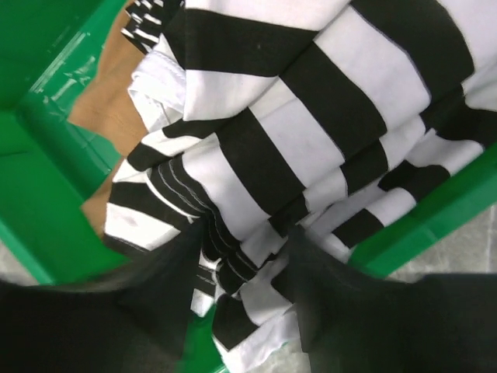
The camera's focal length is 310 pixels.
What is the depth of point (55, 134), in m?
0.217
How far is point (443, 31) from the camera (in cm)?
10.5
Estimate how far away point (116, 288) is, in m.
0.063
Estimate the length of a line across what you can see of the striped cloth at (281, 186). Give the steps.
Real span ≈ 16.8 cm
Opposite edges: (113, 186), (436, 186)
Span in the image = 436 - 113 = 323 px
